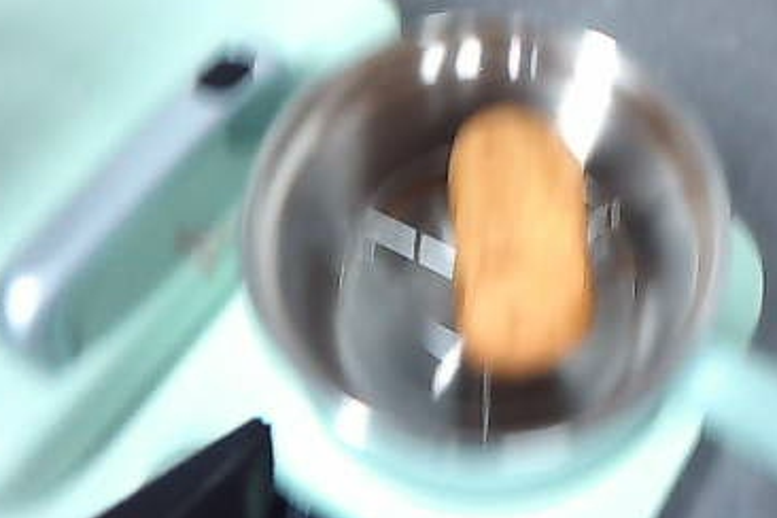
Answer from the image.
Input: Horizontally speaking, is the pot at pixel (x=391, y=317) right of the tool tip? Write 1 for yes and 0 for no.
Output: 0
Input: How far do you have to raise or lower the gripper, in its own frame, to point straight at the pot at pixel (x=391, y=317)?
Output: 8.5 centimetres down
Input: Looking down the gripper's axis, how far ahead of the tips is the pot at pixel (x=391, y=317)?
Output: about 20.2 centimetres
